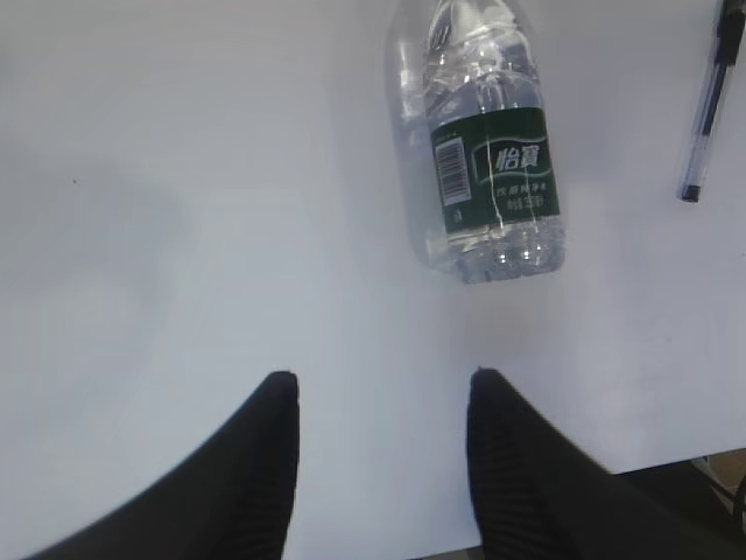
Tell me the horizontal and vertical moves to align the end effector with the bottle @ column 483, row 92. I need it in centimeters. -> right by 5.0 and up by 4.9
In gripper-forward terms, how far away is the bottle from the tips, in centimeters? -> 19.0
